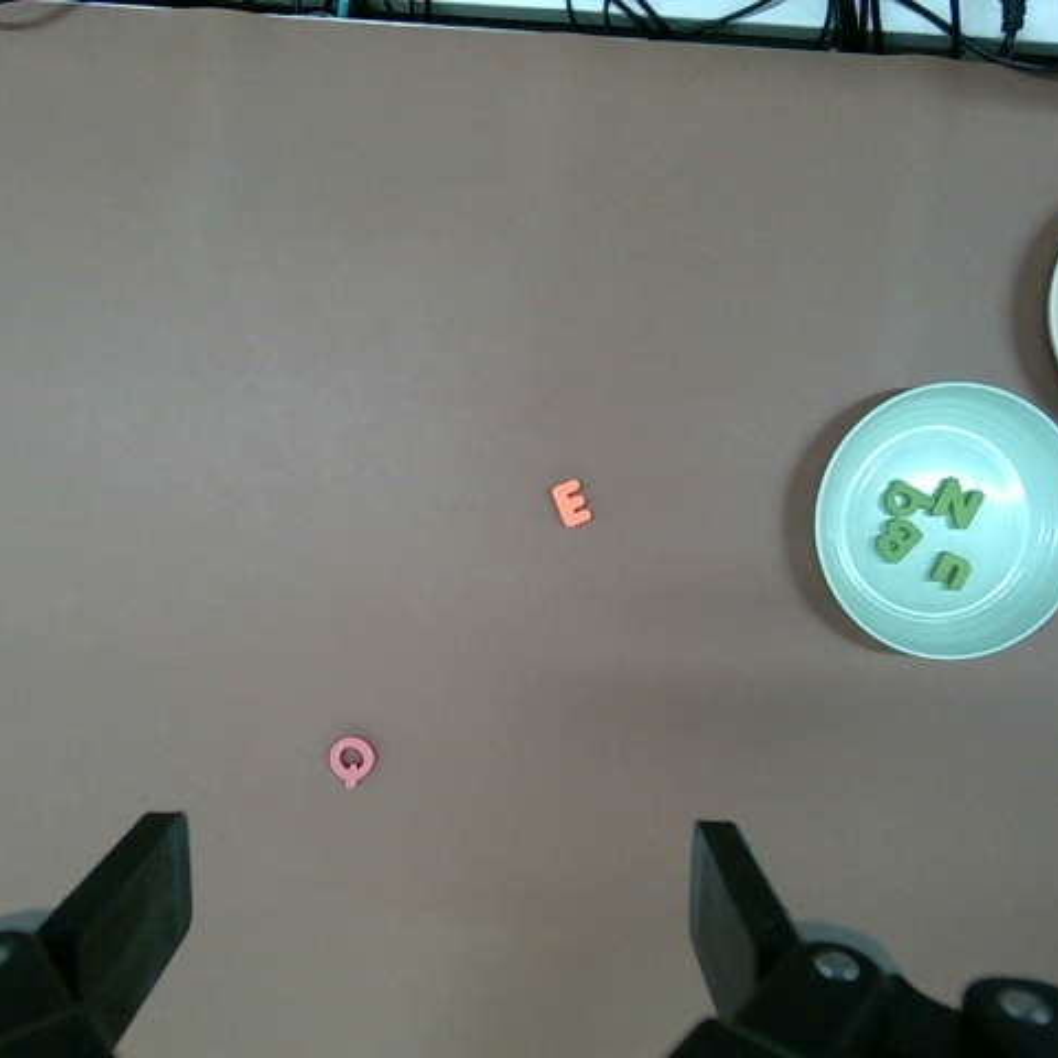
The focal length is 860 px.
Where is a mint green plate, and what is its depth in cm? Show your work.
Pixel: (981, 435)
Opposite edges: (953, 384), (953, 657)
Size in the image = 657 − 384 = 273 px
True size ≈ 19.7 cm
Distance from the camera = focal length × true size ÷ size in the image = 860 × 19.7 ÷ 273 = 62.1 cm
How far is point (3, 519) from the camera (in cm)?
63.7
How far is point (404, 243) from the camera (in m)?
0.62
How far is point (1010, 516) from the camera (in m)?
0.63
